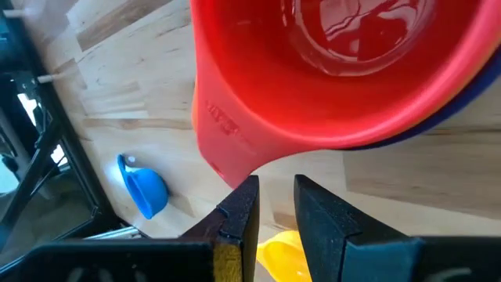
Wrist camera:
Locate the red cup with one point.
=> (337, 70)
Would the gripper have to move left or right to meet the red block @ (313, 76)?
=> No red block in view, so I can't say.
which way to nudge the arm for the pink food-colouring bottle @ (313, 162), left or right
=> I don't see any pink food-colouring bottle in this image.
